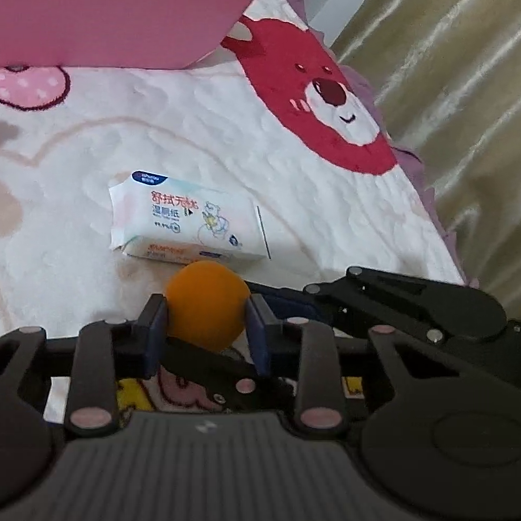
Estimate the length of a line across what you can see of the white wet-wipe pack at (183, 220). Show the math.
Actual span ~ 8.9 cm
Endpoints: (112, 209), (264, 233)
Span in pixels = sqrt((264 - 112)**2 + (233 - 209)**2) = 154 px
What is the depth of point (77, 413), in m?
0.064
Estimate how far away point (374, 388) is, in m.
0.081
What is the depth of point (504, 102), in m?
0.551
